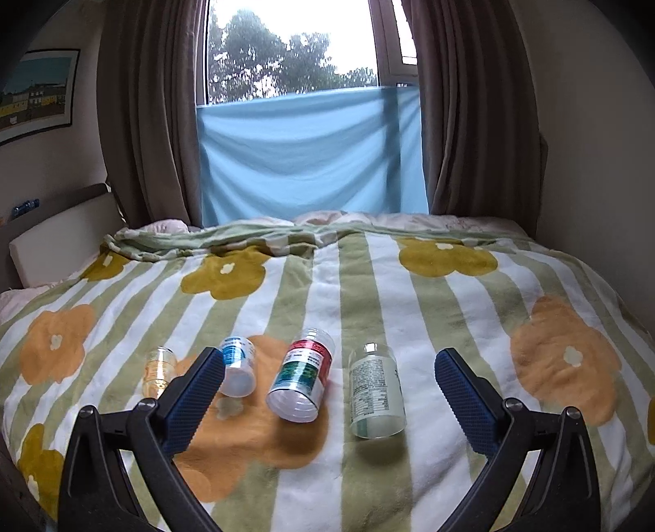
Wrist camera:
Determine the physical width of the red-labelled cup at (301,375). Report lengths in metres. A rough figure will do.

Approximately 0.06 m.

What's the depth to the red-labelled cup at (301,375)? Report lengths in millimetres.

I'd say 265 mm.

